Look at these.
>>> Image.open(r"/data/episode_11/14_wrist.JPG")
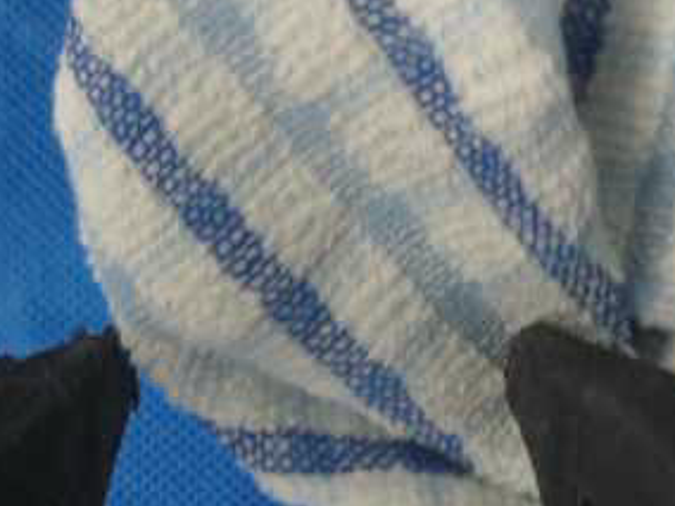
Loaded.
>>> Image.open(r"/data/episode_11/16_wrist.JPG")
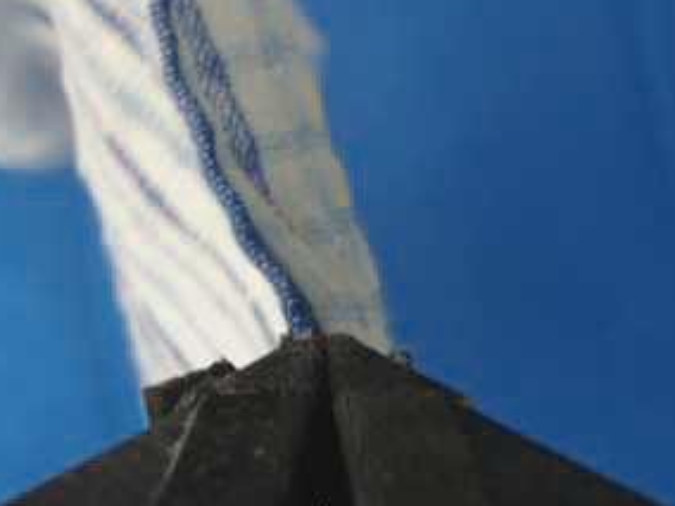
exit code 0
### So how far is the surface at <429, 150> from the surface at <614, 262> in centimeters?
Estimated: 6.9cm.

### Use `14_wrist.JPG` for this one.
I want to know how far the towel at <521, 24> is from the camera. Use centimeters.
Approximately 14.1cm.

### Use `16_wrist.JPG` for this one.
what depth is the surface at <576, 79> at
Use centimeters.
Close to 51.4cm.

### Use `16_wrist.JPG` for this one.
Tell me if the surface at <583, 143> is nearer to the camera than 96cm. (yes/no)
yes

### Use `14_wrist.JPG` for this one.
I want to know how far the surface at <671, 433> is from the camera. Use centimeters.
Around 11.5cm.

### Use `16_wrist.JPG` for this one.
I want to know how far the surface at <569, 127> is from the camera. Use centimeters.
It's roughly 50.9cm from the lens.

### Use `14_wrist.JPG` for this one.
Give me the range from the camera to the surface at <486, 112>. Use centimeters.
Depth: 14.4cm.

